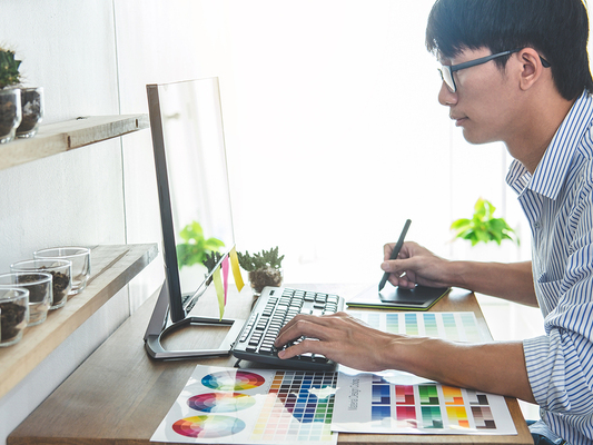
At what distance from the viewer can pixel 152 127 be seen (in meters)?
1.05

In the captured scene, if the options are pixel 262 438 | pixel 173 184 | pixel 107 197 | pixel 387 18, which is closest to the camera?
pixel 262 438

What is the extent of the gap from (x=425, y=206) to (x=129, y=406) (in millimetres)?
2128

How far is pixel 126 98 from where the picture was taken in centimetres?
157

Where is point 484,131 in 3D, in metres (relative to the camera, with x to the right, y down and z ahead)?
(0.39, -0.19, 1.31)

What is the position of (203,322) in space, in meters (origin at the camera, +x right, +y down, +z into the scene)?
(-0.22, 0.23, 1.47)

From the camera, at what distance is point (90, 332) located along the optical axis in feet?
4.30

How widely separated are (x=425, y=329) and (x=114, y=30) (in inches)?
39.9

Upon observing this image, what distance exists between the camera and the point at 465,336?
1286mm

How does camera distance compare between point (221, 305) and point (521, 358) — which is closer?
point (521, 358)

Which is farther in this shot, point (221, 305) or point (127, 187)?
point (127, 187)

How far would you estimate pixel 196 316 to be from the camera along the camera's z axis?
1.50m

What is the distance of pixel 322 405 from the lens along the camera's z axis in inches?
39.4

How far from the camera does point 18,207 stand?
102 centimetres

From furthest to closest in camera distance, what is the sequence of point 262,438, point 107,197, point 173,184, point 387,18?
point 387,18 > point 107,197 > point 173,184 > point 262,438

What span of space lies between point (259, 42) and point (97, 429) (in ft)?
7.17

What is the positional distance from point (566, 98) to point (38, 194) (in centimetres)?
102

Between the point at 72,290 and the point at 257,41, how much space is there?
2.03 metres

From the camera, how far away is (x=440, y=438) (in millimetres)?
885

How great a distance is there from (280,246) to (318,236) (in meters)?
0.19

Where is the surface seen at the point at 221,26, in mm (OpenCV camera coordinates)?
(-328, -864, 2759)

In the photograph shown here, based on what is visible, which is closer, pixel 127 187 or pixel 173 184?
pixel 173 184

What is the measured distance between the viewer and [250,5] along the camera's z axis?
279cm
